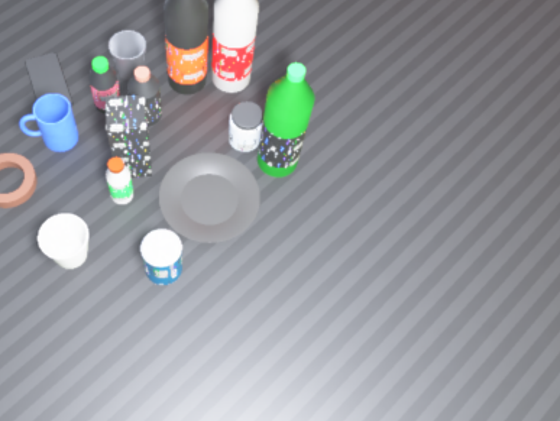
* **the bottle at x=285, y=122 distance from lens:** 1.3 m
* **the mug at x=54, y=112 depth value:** 1.4 m
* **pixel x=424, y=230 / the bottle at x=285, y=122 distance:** 0.4 m
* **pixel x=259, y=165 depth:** 1.5 m
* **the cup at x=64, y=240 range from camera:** 1.3 m
